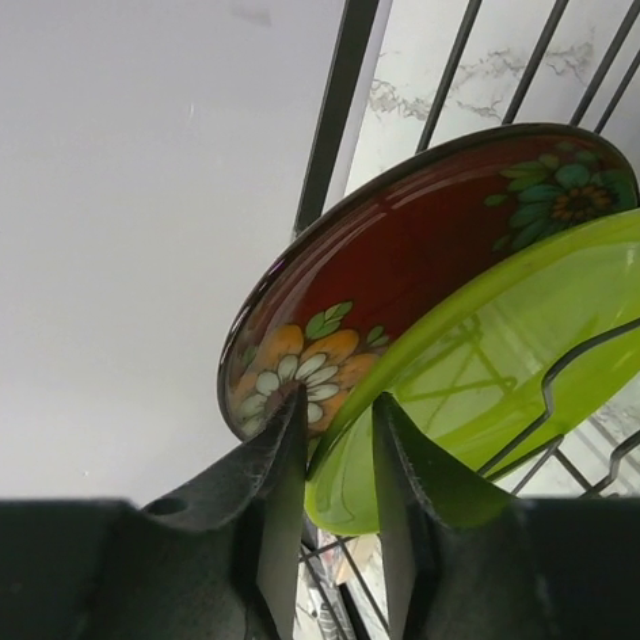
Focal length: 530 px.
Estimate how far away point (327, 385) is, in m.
0.202
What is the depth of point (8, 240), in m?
0.270
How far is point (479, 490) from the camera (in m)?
0.079
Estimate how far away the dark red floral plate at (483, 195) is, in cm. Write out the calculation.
True span: about 13.0 cm
Opposite edges: (218, 398), (588, 132)
Apparent span = sqrt((588 - 218)^2 + (398 - 132)^2) = 456 px
Depth = focal length * true span / apparent span = 530 * 13.0 / 456 = 15.1 cm
